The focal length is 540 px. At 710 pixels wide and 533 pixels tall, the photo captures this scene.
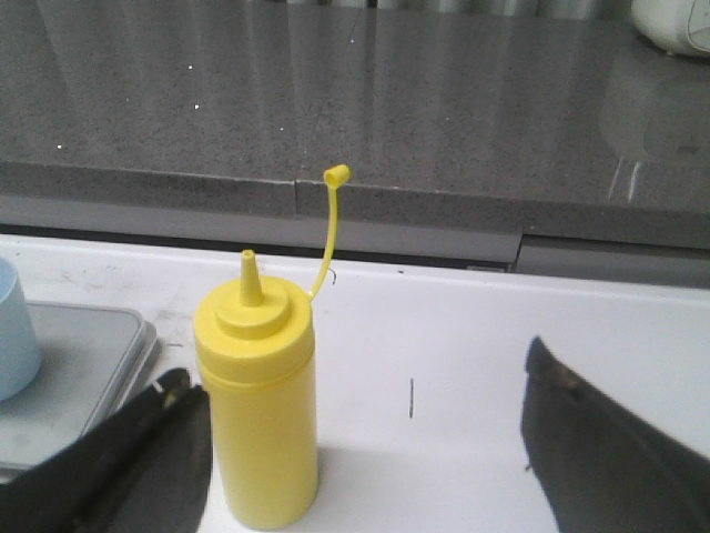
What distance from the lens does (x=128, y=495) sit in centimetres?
8.1

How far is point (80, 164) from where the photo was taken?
1.732ft

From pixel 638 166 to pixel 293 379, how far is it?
0.45 metres

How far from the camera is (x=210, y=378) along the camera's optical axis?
0.27 metres

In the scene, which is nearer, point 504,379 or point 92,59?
point 504,379

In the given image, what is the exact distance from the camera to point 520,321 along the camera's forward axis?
1.659 ft

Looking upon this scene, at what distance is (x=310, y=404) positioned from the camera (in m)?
0.31

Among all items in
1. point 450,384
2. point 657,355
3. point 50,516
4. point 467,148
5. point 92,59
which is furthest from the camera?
point 92,59

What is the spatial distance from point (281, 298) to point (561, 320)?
0.33m

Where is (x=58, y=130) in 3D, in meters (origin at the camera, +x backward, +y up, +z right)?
(-0.583, 0.130, -0.310)

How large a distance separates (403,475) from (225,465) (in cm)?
13.1

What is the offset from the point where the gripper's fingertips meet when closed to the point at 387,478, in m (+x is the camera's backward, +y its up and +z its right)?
(-0.265, -0.124, 0.022)

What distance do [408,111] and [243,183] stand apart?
0.23 m

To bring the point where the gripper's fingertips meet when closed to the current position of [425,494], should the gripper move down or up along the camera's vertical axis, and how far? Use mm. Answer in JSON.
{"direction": "down", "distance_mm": 131}

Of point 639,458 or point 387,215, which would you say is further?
point 387,215

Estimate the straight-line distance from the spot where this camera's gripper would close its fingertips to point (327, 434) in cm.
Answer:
30.9

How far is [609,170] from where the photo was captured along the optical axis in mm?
544

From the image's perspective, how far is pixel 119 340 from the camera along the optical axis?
16.78 inches

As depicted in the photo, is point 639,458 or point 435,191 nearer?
point 639,458

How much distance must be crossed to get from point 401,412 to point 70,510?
0.38 meters

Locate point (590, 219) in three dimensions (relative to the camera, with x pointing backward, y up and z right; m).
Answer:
(-0.503, 0.032, 0.219)

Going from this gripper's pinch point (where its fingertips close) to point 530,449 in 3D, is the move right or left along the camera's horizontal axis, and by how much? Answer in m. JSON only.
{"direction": "right", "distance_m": 0.033}

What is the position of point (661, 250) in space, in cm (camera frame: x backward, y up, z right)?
(-53.3, 0.3, 30.0)

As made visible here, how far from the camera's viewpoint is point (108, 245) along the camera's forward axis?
0.58m

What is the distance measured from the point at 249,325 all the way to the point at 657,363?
37.8cm

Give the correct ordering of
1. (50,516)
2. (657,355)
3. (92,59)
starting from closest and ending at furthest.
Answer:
(50,516), (657,355), (92,59)

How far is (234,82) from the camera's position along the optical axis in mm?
701
